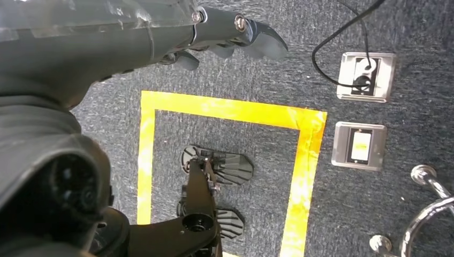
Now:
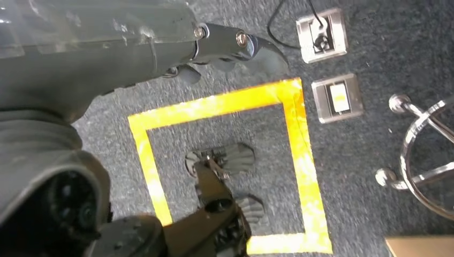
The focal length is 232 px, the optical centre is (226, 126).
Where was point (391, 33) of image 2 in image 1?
[440, 98]
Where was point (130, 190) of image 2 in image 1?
[120, 161]
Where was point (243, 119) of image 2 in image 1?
[254, 132]
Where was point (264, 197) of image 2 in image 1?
[248, 217]
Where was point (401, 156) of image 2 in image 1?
[408, 229]
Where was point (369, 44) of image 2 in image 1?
[413, 101]
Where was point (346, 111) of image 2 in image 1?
[362, 161]
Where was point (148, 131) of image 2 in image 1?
[156, 111]
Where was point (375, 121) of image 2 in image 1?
[389, 182]
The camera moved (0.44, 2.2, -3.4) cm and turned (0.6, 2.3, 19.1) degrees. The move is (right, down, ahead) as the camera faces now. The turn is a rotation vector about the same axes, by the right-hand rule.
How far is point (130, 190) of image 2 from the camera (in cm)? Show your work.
Match in image 1: (120, 161)
Lens distortion: small
Corrected for the turn = (120, 161) rotated by (-0.6, -2.3, -19.1) degrees = (127, 199)
Parallax in y = 199 - 190 = 9 px, too small to triangulate
Depth ≈ 81.5 cm
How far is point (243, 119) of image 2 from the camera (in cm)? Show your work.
Match in image 1: (254, 132)
Lens distortion: small
Corrected for the turn = (254, 132) rotated by (-0.6, -2.3, -19.1) degrees = (246, 126)
Parallax in y = 126 - 119 = 7 px, too small to triangulate
Depth ≈ 66.6 cm
